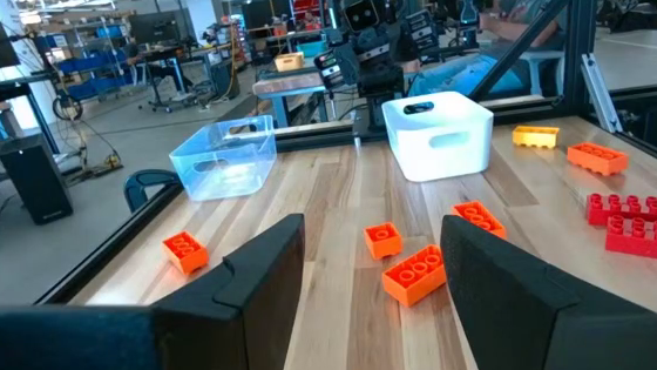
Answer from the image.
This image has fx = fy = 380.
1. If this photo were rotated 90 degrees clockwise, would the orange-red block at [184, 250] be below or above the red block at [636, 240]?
above
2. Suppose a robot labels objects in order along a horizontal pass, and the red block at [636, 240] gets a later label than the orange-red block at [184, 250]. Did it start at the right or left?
left
